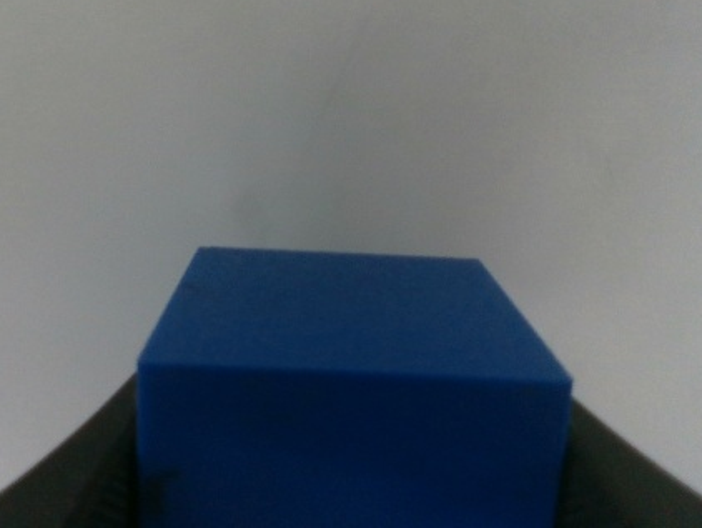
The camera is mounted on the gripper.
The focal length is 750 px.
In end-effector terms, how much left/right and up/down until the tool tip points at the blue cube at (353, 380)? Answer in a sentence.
The gripper is lined up with the blue cube at (353, 380) once it moves 0.1 centimetres right and 1.9 centimetres up.

